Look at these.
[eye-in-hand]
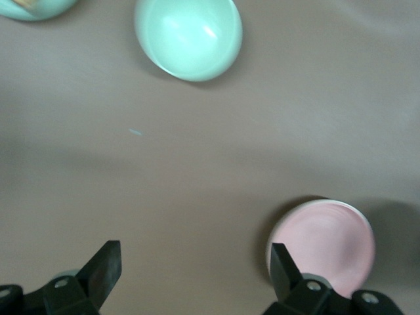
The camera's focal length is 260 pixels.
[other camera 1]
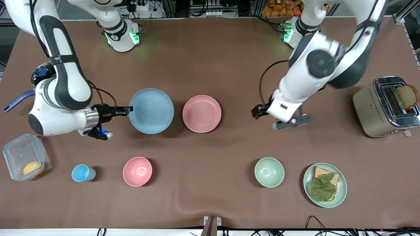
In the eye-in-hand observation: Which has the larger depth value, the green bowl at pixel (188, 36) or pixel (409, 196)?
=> Pixel (409, 196).
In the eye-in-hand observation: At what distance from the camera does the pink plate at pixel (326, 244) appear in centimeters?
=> 46.2 cm.
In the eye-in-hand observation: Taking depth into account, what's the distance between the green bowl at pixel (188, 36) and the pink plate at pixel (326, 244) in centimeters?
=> 42.8 cm.
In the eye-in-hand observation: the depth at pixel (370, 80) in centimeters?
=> 43.7 cm.
